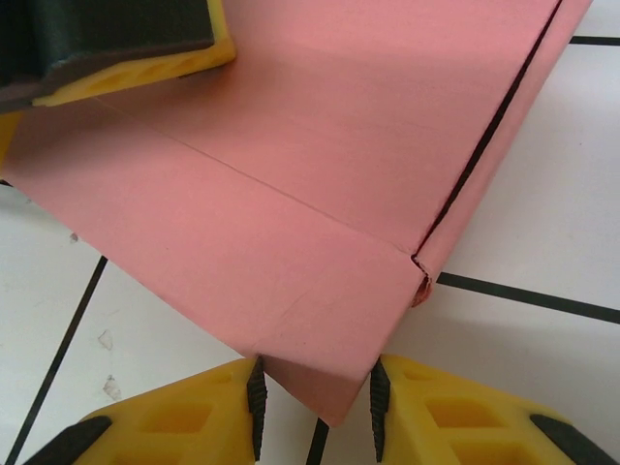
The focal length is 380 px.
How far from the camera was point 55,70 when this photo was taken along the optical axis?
6.2 centimetres

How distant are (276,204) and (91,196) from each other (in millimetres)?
63

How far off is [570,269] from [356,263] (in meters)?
0.072

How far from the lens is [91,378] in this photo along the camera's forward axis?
13.3cm

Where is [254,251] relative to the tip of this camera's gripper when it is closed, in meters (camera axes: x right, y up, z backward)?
(-0.016, 0.031, -0.004)

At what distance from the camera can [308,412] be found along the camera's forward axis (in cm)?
11.5

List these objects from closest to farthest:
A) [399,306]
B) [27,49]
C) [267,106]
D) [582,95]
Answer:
[27,49], [399,306], [267,106], [582,95]

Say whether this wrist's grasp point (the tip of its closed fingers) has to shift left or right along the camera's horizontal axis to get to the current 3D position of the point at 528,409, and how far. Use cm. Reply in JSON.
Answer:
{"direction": "right", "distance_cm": 3.5}

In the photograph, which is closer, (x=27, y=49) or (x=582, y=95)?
(x=27, y=49)

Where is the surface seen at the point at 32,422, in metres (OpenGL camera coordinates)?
(-0.096, -0.065, -0.132)

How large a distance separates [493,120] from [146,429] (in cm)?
9.5

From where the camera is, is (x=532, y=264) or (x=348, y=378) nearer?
(x=348, y=378)

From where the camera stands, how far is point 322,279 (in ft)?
0.296

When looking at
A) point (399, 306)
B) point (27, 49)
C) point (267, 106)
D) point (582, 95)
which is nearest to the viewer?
point (27, 49)

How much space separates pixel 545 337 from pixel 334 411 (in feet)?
0.221

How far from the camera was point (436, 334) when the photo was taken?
4.55 inches

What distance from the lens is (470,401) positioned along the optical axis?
6.9 centimetres

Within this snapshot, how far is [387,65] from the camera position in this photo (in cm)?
9.9

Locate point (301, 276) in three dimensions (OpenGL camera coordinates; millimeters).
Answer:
(-2, -10, -92)

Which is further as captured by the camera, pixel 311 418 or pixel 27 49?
pixel 311 418

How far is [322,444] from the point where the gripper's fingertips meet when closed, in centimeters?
3.2

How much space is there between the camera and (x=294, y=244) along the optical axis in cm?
9.4

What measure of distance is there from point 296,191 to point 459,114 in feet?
0.142

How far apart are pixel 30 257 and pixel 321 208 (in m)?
0.136

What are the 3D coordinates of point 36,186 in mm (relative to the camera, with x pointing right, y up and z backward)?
(-93, 17, -129)

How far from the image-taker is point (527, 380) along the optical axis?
106 mm

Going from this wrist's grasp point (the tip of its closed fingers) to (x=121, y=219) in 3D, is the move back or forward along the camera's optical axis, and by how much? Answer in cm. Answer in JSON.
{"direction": "forward", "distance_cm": 1.9}
